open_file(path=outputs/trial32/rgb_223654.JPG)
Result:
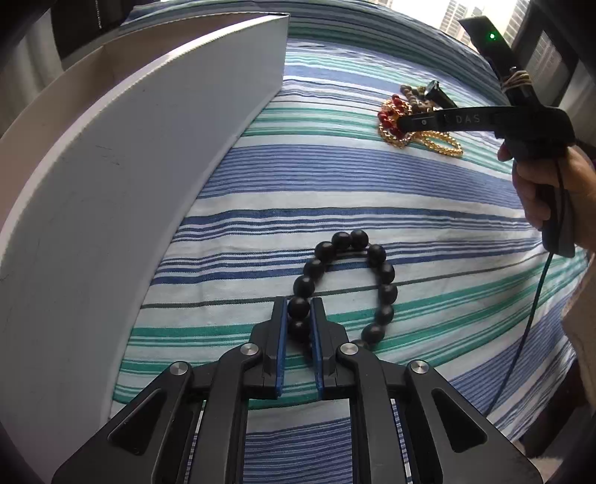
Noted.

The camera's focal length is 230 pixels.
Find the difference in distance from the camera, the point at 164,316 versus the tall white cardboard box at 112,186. 4.4 cm.
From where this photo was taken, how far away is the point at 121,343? 9.7 cm.
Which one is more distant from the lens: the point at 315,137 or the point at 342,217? The point at 315,137.
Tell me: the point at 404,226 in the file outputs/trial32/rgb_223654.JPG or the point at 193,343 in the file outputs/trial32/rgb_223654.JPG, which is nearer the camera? The point at 193,343 in the file outputs/trial32/rgb_223654.JPG.
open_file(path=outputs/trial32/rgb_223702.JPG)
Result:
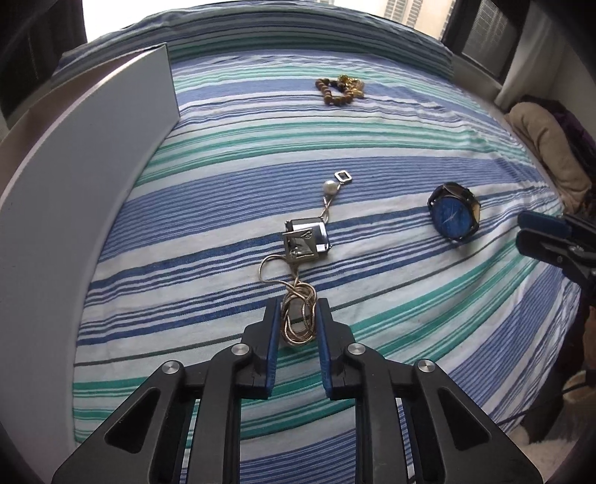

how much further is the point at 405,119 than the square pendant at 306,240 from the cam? 11.9 cm.
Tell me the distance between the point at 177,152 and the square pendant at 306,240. 15.2 cm.
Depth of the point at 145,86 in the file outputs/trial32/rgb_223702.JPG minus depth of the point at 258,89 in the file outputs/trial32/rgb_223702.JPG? -12.7 cm.
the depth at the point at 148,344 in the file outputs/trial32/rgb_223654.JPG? 10.6 cm.
